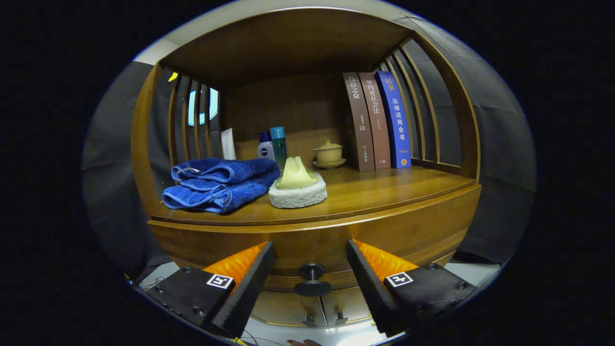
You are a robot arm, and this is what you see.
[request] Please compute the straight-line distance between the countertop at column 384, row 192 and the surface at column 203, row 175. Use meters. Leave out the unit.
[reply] 0.268
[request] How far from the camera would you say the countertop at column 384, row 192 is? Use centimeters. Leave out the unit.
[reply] 18.3
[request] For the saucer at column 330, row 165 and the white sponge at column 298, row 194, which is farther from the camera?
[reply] saucer
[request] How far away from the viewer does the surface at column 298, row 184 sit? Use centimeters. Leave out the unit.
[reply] 18.0
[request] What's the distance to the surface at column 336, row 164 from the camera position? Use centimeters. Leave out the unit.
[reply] 38.0
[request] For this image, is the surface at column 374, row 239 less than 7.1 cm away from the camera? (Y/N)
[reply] N
